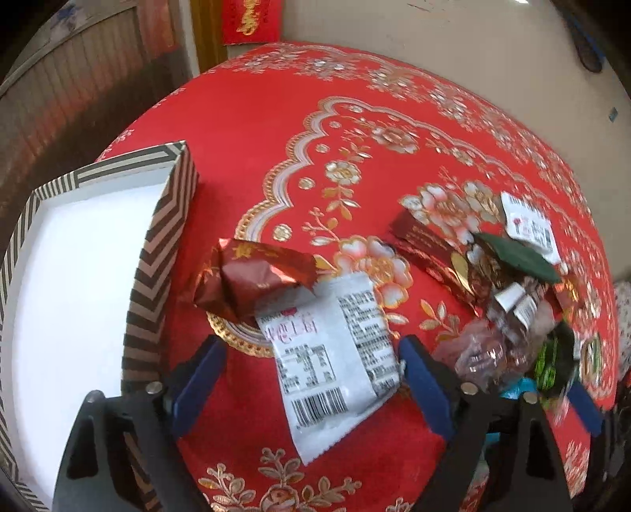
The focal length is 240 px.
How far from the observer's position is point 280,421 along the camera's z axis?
10.3 cm

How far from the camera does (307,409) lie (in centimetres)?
9.0

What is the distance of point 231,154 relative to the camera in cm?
17.2

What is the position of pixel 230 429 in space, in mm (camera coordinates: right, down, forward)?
(-41, 80, 98)

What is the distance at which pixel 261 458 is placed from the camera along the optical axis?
9.3 centimetres

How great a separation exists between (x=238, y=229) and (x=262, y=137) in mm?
98

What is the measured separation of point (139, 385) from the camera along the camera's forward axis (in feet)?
0.26

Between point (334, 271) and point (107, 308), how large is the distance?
0.487 ft

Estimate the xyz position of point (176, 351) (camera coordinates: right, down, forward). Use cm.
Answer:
(-7.3, 4.4, 11.1)

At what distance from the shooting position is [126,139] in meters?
0.18

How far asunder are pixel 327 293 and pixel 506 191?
24.5 cm

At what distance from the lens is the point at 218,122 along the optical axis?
0.19 m

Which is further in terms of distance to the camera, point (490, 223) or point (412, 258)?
point (490, 223)

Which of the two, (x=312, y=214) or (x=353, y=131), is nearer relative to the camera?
(x=312, y=214)

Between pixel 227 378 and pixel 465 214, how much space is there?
206mm

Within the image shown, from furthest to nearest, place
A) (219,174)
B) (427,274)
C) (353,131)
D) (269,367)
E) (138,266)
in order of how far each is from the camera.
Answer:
(353,131), (219,174), (427,274), (269,367), (138,266)

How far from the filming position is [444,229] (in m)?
0.16

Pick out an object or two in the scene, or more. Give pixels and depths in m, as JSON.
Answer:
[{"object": "striped box", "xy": [170, 221], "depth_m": 0.117}, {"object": "red foil packet", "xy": [252, 280], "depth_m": 0.100}, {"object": "white snack packet", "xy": [331, 347], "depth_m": 0.101}]
